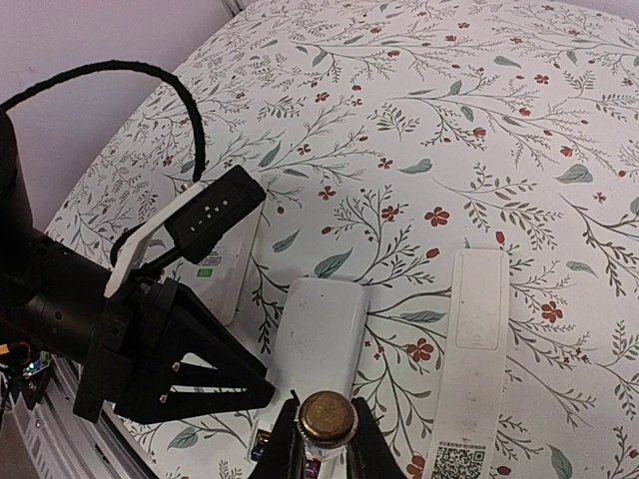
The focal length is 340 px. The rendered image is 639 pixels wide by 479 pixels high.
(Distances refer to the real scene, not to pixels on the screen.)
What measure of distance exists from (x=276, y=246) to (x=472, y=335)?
0.163 meters

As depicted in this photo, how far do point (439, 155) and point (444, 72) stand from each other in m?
0.121

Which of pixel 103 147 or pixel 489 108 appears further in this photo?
pixel 103 147

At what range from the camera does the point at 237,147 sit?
355 millimetres

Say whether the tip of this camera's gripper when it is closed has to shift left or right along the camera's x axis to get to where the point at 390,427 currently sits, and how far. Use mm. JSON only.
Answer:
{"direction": "right", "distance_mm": 40}

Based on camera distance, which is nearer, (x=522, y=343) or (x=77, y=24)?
(x=522, y=343)

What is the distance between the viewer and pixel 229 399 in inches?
6.78

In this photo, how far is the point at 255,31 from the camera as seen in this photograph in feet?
1.724

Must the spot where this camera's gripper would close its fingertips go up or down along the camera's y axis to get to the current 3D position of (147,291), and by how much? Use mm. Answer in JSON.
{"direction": "up", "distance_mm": 25}

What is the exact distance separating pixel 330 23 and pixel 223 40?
0.234 metres

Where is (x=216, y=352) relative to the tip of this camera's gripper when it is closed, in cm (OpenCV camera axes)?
(-5.5, 0.6, 6.8)

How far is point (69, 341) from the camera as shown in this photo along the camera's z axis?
5.19 inches

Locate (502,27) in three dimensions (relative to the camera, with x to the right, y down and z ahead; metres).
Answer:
(0.225, -0.261, 0.324)

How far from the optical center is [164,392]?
147 millimetres

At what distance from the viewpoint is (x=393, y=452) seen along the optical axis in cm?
16.9

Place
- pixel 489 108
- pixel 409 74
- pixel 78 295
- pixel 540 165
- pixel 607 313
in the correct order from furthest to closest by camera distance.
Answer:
pixel 409 74 > pixel 489 108 > pixel 540 165 > pixel 607 313 > pixel 78 295

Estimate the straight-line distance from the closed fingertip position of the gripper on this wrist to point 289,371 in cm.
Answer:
11.1

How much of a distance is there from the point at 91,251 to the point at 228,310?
25.4 centimetres

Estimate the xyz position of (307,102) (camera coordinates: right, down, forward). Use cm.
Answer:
(-1.5, -14.9, 35.4)

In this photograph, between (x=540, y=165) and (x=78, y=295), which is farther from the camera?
(x=540, y=165)

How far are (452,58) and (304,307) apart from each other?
30.6 centimetres

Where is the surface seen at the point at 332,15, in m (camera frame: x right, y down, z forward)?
(0.019, -0.352, 0.460)

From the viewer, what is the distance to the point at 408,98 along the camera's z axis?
1.006ft

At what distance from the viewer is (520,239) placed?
206 mm

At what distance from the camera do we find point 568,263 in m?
0.185

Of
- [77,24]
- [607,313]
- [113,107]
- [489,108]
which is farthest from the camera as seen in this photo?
[113,107]

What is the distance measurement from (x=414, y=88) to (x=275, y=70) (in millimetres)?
203
